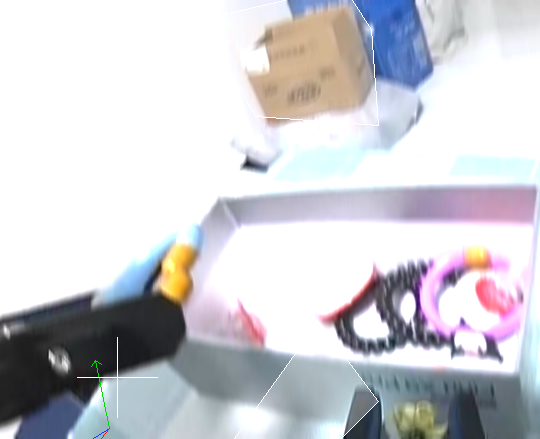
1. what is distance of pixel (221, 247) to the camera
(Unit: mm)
It's 279 mm away.
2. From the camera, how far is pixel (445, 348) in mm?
Somewhere near 199 mm.
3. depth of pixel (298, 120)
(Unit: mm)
I'd estimate 1180 mm.
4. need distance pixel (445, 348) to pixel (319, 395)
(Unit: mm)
~65 mm
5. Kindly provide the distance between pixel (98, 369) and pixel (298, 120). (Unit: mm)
1116 mm
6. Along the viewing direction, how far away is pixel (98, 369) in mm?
106 mm from the camera.
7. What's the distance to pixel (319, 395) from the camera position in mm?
About 181 mm.
